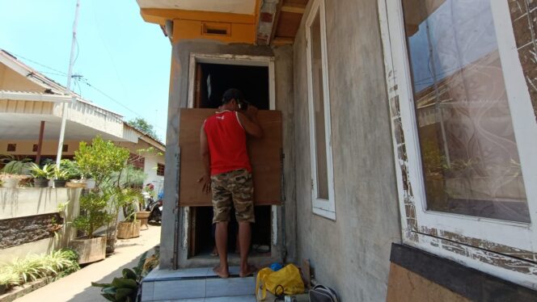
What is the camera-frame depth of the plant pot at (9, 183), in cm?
426.6
